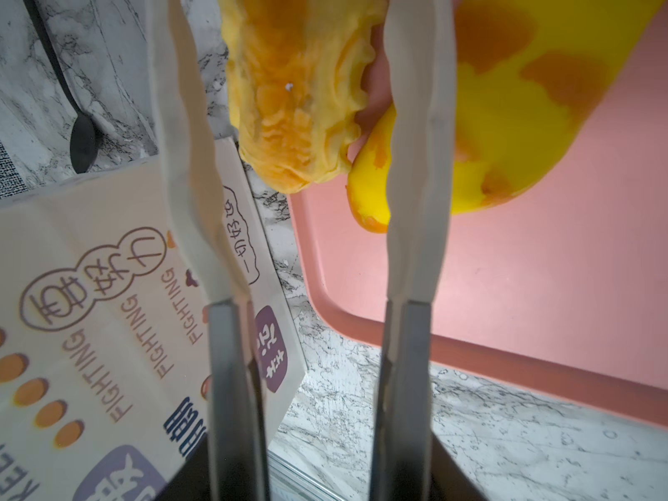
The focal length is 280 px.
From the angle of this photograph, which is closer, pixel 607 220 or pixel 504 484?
pixel 607 220

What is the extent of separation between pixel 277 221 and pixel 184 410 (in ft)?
0.41

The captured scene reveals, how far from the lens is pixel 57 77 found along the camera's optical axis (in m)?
0.24

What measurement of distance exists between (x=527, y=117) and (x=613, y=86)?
0.04 metres

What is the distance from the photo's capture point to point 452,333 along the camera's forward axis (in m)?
0.18

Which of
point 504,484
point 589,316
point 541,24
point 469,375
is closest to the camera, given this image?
point 541,24

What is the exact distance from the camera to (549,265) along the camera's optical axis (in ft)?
0.45

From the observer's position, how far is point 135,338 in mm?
140

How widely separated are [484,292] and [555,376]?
0.182 ft

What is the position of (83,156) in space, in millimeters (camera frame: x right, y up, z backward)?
(-245, 86, -259)

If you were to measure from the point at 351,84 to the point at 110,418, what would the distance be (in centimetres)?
17.8

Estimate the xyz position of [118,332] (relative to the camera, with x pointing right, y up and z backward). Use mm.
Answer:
(-105, -37, -133)

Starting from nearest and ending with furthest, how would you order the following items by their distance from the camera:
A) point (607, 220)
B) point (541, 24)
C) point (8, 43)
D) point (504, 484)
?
point (541, 24) → point (607, 220) → point (504, 484) → point (8, 43)

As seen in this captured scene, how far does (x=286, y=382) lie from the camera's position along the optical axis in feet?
0.81

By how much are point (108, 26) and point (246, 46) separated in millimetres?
178

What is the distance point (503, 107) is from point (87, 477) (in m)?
0.21

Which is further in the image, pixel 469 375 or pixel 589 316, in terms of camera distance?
pixel 469 375

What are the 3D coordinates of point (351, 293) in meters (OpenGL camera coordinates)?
(0.012, -0.028, -0.201)

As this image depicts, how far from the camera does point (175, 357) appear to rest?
15.8 centimetres

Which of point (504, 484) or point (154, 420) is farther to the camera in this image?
point (504, 484)

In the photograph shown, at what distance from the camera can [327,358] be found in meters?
0.26

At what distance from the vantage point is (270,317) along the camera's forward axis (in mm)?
226

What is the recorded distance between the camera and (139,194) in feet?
0.46
